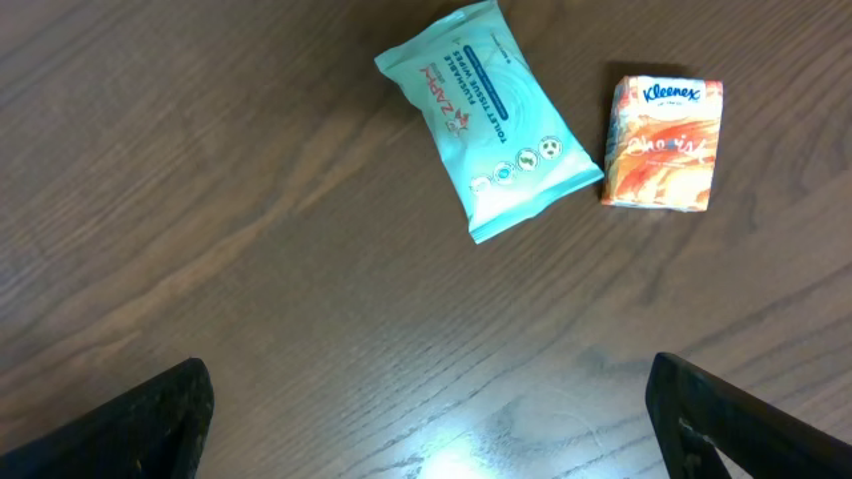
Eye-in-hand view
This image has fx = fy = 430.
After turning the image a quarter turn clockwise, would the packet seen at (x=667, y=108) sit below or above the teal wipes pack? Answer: Below.
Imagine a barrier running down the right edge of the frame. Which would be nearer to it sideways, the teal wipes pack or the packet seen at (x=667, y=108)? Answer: The packet.
